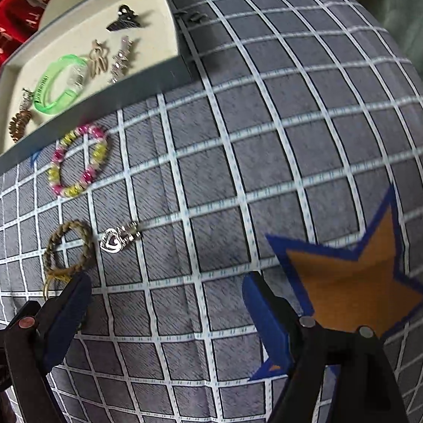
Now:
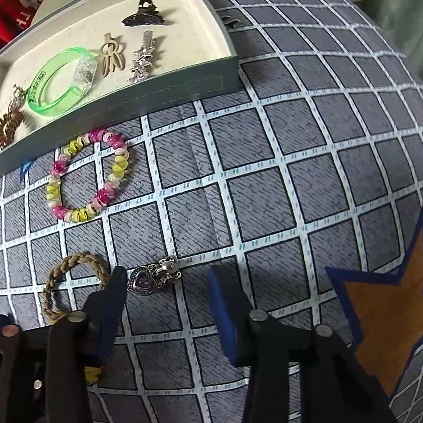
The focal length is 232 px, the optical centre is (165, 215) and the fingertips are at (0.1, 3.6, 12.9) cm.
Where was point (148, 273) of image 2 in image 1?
[117, 234]
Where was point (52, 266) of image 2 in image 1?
[51, 233]
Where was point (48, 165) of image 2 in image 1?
[50, 154]
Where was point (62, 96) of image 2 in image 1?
[60, 97]
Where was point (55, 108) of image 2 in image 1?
[56, 107]
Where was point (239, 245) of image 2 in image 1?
[185, 211]
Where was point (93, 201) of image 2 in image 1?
[82, 180]
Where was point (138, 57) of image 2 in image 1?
[115, 61]
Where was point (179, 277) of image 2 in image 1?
[139, 237]
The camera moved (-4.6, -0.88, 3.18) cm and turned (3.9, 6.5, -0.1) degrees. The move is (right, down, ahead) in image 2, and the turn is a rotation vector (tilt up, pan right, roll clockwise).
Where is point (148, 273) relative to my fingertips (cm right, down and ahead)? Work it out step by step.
Same point in image 1: (117, 234)
Lens distortion: small
With the camera's turn undone = (117, 234) rotated by (-3.9, -6.5, 0.1) degrees = (88, 251)
Parallax in x = 88 − 148 = -60 px
Pixels from centre = 88 − 165 = -77 px
Depth = (focal length × move right − pixels from centre × move ahead) / parallax = (232 × (-4.6) − (-77) × 3.18) / (-60) = (-1067.2 − (-244.86)) / (-60) = -822.34 / (-60) = 13.7 cm
Right of the camera = (x − centre x) × depth / focal length = (148 − 165) × 13.7 / 232 = -1.0 cm
Down from the camera = (y − centre y) × depth / focal length = (273 − 215) × 13.7 / 232 = 3.4 cm
Offset = (right, down, depth) − fingertips = (-1.0, 3.4, 13.7) − (0.1, 3.6, 12.9) = (-1.1, -0.2, 0.8) cm
Would closing now pinch that exact spot? maybe
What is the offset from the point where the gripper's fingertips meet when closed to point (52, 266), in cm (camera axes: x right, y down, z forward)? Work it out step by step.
Same point in image 1: (51, 233)
Lens distortion: noticeable, but triangulation still works here
With the camera's turn undone = (51, 233) rotated by (-3.9, -6.5, 0.1) degrees = (15, 251)
Parallax in x = 15 − 52 = -37 px
Pixels from centre = 15 − 165 = -150 px
Depth = (focal length × move right − pixels from centre × move ahead) / parallax = (232 × (-4.6) − (-150) × 3.18) / (-37) = (-1067.2 − (-477)) / (-37) = -590.2 / (-37) = 16.0 cm
Right of the camera ≈ -8.7 cm
Down from the camera ≈ 3.9 cm
Offset = (right, down, depth) − fingertips = (-8.7, 3.9, 16.0) − (0.1, 3.6, 12.9) = (-8.8, 0.3, 3.1) cm
Would closing now pinch that exact spot? no
